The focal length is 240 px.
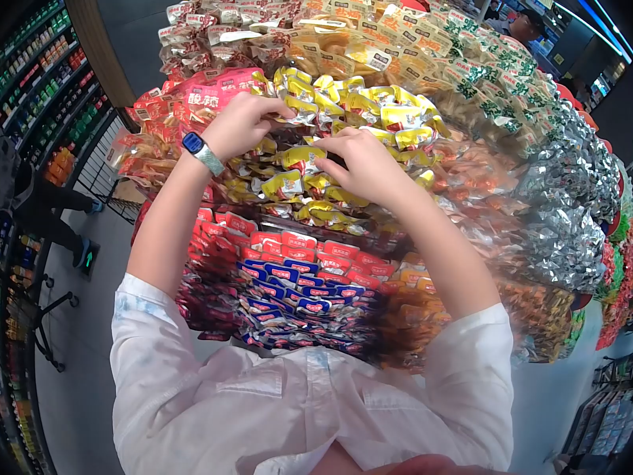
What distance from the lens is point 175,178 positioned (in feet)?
0.849

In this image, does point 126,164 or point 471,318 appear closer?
point 471,318

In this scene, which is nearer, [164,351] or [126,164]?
[164,351]

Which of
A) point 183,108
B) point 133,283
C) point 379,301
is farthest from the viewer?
point 379,301

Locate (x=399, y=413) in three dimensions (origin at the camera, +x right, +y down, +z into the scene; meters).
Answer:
(0.093, 0.193, 0.206)

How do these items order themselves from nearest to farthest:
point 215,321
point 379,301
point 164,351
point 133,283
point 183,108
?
1. point 164,351
2. point 133,283
3. point 183,108
4. point 215,321
5. point 379,301

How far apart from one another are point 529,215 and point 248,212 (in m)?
0.660

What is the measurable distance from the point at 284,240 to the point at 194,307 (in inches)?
9.40

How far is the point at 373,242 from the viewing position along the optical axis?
19.16 inches

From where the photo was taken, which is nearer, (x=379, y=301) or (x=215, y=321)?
(x=215, y=321)

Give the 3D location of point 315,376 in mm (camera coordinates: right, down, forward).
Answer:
(-1, 202, 314)

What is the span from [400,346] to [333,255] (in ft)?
0.842

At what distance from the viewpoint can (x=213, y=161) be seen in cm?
25.5

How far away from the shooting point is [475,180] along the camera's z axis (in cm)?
43.4

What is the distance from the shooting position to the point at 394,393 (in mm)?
241

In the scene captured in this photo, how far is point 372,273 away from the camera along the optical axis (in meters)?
0.496

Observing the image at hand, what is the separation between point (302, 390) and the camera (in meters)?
0.260

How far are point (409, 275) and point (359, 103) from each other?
0.357 metres

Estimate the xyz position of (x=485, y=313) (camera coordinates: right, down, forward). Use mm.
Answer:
(220, 98, 249)

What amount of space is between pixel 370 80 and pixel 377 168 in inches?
10.05

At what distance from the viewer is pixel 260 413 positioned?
0.196 m

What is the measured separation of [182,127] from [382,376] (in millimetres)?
536

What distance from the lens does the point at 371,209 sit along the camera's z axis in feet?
1.301
